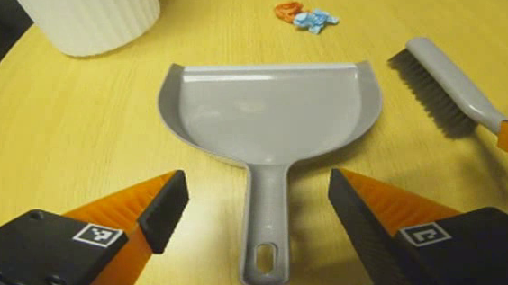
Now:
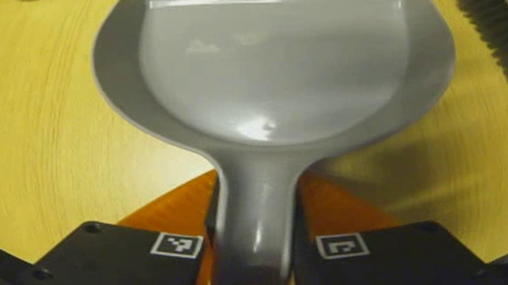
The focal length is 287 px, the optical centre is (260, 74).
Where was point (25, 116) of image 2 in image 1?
[82, 145]
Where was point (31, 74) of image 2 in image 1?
[87, 115]
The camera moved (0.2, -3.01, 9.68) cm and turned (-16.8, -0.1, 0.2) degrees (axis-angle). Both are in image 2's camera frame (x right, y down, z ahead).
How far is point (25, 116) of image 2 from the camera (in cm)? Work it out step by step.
Match in image 1: (82, 145)
Lens distortion: too large to triangulate
Depth ≈ 17.5 cm
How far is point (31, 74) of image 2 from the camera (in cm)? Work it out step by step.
Match in image 1: (87, 115)
Lens distortion: too large to triangulate
Depth ≈ 19.9 cm
